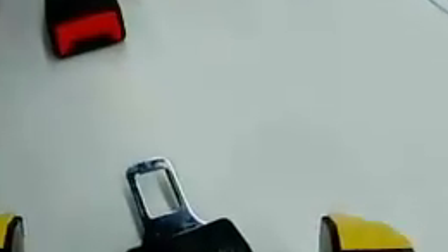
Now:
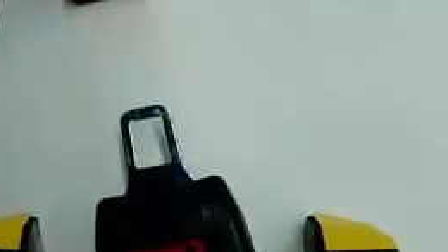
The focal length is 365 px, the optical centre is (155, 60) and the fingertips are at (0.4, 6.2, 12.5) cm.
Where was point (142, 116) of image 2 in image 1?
[146, 170]
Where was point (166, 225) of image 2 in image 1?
out of view
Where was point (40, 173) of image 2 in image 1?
[53, 229]
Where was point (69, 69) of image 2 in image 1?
[63, 125]
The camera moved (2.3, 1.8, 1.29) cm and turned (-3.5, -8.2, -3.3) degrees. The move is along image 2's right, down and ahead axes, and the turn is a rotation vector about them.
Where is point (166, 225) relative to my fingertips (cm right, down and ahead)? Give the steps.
Same point in image 1: out of view, so can't triangulate
Estimated depth ≈ 10.0 cm
Right of the camera ≈ 0.3 cm
Down from the camera ≈ 4.9 cm
From the fingertips = (right, down, depth) − fingertips = (0.3, 4.9, 10.0) − (0.4, 6.2, 12.5) = (-0.1, -1.3, -2.5) cm
Between the fingers? maybe
